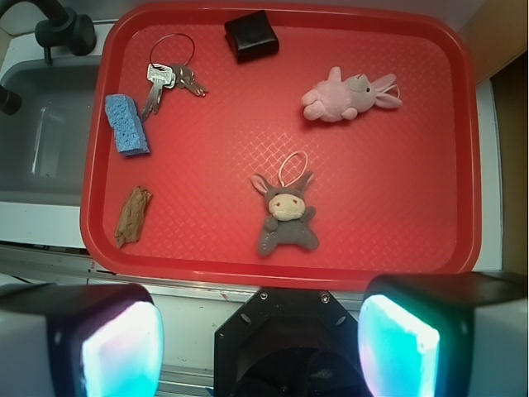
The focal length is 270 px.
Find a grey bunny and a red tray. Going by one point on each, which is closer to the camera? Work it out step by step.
Grey bunny: at (286, 213), depth ≈ 24.5 cm
Red tray: at (463, 165), depth ≈ 27.1 cm
Compare the depths: 24.5 < 27.1
Answer: grey bunny
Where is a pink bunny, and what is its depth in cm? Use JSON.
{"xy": [347, 97], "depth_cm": 26.0}
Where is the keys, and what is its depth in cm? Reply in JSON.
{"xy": [169, 78], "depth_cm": 28.9}
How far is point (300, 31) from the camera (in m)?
0.29
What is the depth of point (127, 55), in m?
0.30
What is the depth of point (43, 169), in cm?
31.1
